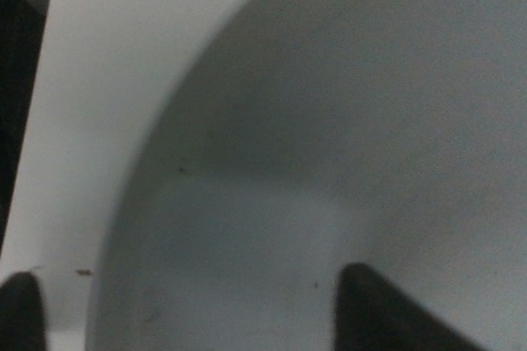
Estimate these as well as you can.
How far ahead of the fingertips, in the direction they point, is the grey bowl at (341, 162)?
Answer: ~33 millimetres.
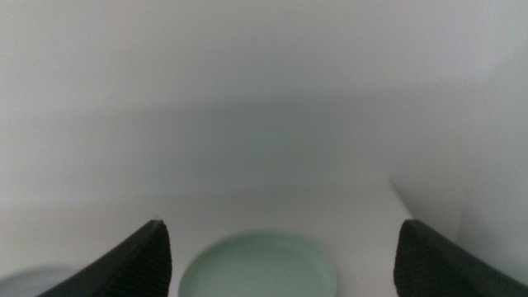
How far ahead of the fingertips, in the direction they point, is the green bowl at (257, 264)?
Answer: ~322 millimetres.
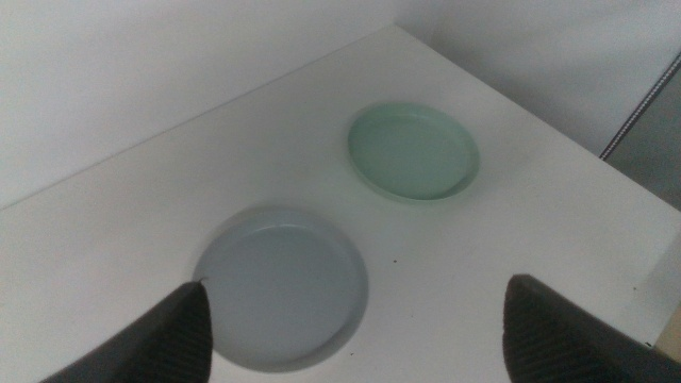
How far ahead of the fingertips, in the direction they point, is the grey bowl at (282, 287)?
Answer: ~351 millimetres.
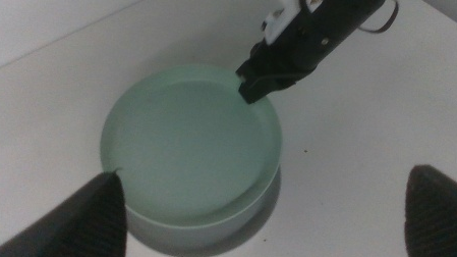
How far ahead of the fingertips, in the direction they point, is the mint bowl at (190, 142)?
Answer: ~341 millimetres.
